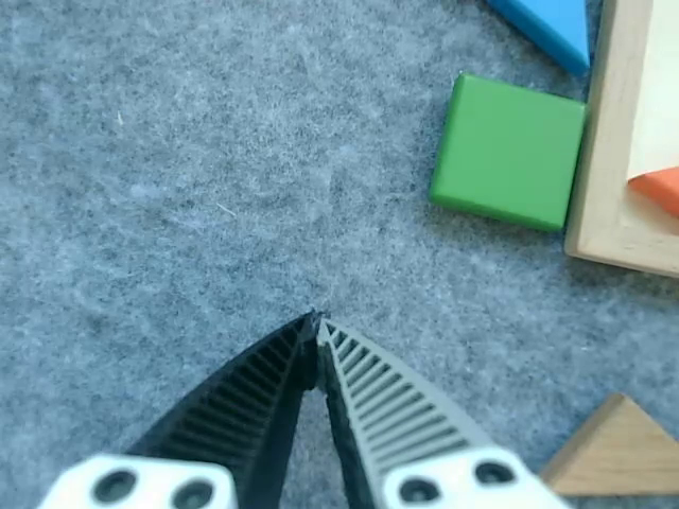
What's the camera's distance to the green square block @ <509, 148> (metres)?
Depth: 0.126 metres.
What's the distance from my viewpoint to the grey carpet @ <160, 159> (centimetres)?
The camera is 13.6 centimetres from the grey carpet @ <160, 159>.
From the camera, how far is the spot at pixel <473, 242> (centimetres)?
Maybe 13.3 centimetres.
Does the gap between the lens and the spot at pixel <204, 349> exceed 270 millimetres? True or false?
False.
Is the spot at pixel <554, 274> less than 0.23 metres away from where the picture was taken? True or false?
True.
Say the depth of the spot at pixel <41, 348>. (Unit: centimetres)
Looks like 13.2 centimetres.
